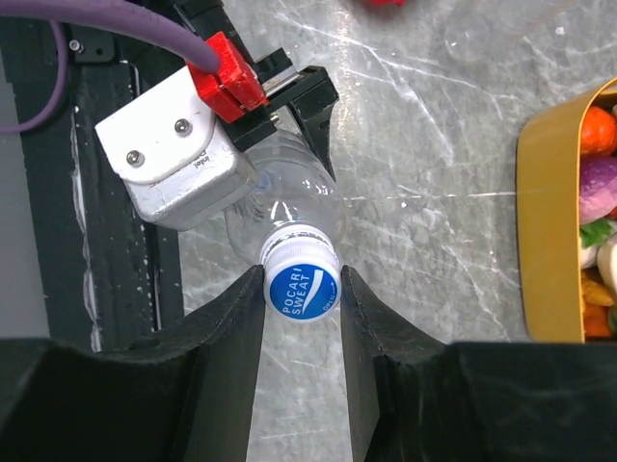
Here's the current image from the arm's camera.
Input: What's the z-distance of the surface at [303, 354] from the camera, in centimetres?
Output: It's 44.9 cm away.
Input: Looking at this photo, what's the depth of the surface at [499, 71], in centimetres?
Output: Estimated at 41.8 cm.
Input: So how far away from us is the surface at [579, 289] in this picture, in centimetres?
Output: 32.9 cm.
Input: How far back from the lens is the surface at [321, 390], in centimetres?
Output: Maybe 45.6 cm.
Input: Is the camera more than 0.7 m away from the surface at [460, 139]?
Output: No
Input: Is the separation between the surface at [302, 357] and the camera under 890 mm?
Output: Yes
